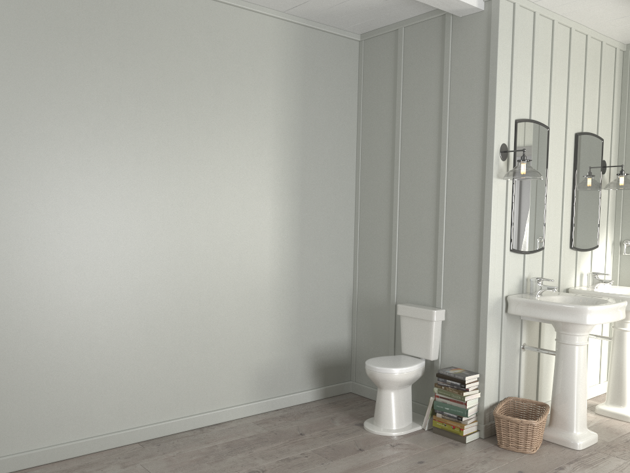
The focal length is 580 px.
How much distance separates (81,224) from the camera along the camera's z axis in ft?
10.3

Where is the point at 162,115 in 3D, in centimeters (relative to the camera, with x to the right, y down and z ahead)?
(-92, -73, 345)

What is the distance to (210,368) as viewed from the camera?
3.73 m

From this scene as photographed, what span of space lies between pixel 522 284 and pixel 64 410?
2.97 meters

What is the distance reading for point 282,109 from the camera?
405 cm

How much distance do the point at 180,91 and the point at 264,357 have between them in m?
1.87

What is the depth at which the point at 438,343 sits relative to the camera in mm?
3918

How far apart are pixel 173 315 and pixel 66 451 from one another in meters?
0.97

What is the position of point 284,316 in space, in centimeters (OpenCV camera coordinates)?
(-22, 57, 413)

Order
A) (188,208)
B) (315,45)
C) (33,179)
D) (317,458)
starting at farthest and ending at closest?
(315,45), (188,208), (317,458), (33,179)

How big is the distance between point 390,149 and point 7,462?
10.3 feet

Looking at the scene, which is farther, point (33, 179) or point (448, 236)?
point (448, 236)

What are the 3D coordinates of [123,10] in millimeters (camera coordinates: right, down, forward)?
(-1091, -1288, 3263)

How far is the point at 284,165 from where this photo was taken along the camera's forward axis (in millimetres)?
4077

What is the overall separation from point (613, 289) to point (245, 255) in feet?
9.08

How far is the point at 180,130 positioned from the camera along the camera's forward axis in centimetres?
353

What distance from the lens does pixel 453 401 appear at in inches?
145

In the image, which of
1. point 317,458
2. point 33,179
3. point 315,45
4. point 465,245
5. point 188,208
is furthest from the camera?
point 315,45

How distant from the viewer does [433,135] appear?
4.01 metres

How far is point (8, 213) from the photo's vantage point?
2887 mm

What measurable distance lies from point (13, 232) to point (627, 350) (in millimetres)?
4054

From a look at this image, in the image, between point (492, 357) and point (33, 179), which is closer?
point (33, 179)
